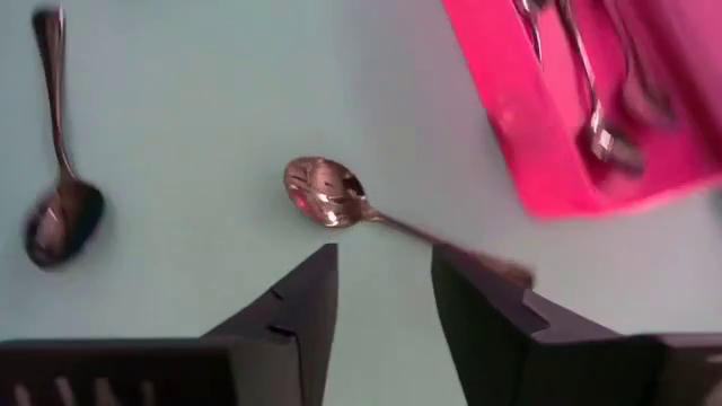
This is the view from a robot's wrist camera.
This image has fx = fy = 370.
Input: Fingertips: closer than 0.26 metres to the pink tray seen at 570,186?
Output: yes
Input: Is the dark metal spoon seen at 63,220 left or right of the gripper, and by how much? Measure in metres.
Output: left by 0.167 metres
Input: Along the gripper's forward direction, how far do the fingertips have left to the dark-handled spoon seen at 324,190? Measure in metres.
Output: 0.107 metres
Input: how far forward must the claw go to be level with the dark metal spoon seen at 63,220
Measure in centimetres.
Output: 7.9 centimetres
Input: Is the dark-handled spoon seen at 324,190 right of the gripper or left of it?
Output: left
